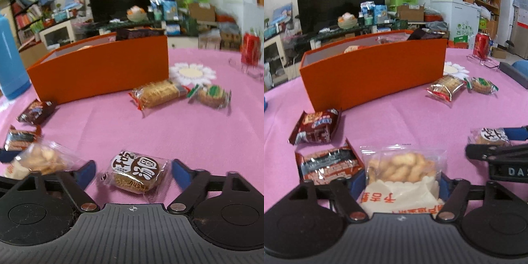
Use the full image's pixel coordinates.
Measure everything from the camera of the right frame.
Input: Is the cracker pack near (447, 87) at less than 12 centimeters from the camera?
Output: Nope
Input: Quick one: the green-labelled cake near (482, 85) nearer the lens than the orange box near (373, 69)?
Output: Nope
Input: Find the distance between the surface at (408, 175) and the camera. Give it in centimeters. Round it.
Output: 14 centimeters
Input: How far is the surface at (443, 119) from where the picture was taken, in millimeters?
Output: 232 millimeters
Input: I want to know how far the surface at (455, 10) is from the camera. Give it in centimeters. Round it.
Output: 129 centimeters
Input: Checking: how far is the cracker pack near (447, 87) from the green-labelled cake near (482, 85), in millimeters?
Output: 101 millimeters
